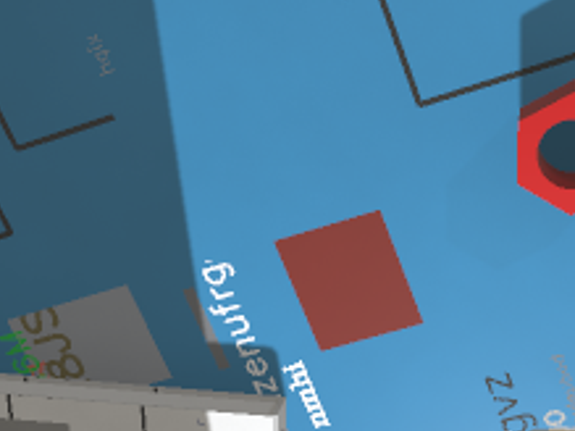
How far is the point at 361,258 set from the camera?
0.339 metres

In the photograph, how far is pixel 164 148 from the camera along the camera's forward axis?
0.343 m

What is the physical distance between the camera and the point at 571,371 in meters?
0.335

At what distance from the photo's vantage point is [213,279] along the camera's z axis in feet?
1.164
